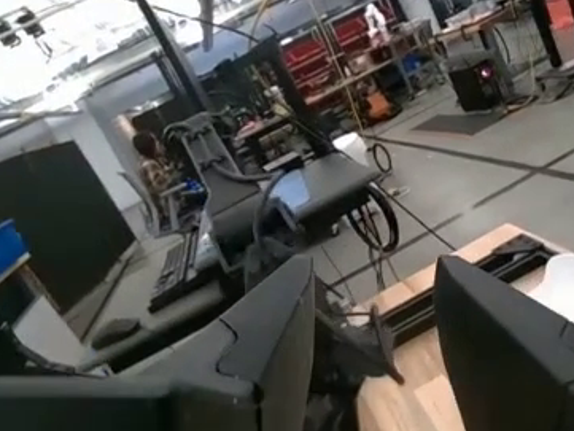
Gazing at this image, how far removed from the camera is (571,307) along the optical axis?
23.23 inches

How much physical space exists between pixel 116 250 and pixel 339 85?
9.693ft

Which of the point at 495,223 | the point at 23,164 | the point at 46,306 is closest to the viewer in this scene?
the point at 495,223

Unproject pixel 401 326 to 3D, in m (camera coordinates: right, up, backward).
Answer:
(0.176, -0.170, -0.781)

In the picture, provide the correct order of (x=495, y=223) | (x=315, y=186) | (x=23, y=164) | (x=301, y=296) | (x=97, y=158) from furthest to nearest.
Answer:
(x=97, y=158)
(x=23, y=164)
(x=495, y=223)
(x=315, y=186)
(x=301, y=296)

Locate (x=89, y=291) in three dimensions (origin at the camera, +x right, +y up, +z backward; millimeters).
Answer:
(-1751, -677, -4753)

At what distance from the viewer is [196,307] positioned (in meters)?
1.282

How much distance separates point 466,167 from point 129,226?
142.67 inches

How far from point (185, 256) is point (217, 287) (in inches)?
12.24

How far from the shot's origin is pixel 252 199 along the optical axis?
525 millimetres

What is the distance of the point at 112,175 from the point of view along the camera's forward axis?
5359mm

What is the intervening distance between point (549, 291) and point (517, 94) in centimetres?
482.0

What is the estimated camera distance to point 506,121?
14.594 ft

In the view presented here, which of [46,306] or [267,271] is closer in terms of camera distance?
[267,271]

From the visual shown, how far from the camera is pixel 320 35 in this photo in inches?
214.17

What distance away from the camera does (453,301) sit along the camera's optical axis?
0.090 metres

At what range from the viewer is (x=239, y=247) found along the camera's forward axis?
1.661ft

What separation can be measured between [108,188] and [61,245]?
932 millimetres

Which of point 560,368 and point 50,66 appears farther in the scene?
point 50,66

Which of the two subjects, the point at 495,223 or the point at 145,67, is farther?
the point at 145,67

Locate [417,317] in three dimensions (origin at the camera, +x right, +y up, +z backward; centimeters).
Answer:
(20.2, -15.7, -78.6)

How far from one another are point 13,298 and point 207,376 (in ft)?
11.573

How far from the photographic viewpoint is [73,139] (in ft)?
16.919
